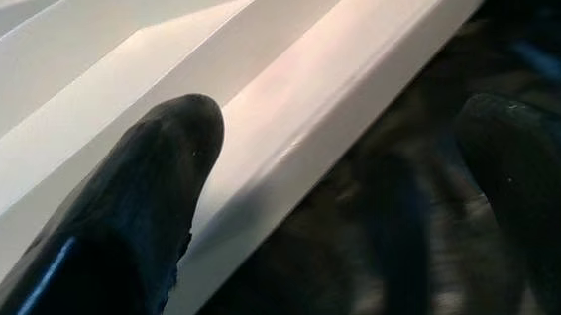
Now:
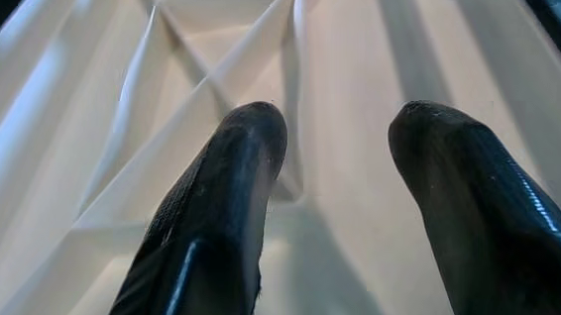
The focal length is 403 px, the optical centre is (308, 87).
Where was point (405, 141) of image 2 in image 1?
on the gripper
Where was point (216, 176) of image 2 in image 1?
on the gripper
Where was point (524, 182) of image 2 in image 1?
on the gripper
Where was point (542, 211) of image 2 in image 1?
on the gripper
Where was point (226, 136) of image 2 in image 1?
on the gripper
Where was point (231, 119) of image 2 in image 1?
on the gripper
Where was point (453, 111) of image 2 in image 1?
on the gripper
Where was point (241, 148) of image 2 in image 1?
on the gripper
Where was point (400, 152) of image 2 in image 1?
on the gripper
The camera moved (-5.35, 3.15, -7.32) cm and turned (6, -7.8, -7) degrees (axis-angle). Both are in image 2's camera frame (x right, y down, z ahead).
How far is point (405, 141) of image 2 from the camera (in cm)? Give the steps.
In image 1: it moves with the camera, so can't triangulate
Depth by eye ≈ 9.3 cm
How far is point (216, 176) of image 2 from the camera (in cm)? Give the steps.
In image 1: it moves with the camera, so can't triangulate
Depth by eye ≈ 6.6 cm
